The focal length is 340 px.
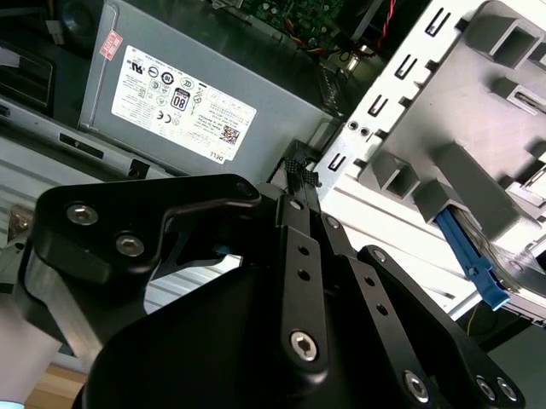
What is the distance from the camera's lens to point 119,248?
70 mm

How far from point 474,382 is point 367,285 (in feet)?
0.10

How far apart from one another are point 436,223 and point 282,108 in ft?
0.84

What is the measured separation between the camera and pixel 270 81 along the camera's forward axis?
0.18m

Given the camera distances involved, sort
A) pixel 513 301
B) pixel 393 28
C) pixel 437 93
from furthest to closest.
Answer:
pixel 437 93, pixel 513 301, pixel 393 28

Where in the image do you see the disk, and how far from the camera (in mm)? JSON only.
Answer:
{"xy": [467, 255], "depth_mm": 306}

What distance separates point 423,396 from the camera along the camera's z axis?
64 mm

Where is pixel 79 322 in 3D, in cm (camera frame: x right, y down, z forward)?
(-3.8, 2.4, 6.6)

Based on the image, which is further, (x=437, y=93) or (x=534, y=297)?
(x=437, y=93)

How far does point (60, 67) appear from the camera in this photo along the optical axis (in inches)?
11.37

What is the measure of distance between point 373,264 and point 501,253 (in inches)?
10.45

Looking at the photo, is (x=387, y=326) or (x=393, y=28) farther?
(x=393, y=28)

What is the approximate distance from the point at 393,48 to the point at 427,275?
1.270ft

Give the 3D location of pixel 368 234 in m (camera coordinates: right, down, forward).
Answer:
(0.126, 0.041, 0.436)

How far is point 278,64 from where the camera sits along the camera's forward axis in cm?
22.9

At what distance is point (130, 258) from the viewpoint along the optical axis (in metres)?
0.07

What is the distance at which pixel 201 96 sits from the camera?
0.628ft

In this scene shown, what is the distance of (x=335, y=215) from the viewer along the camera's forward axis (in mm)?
421
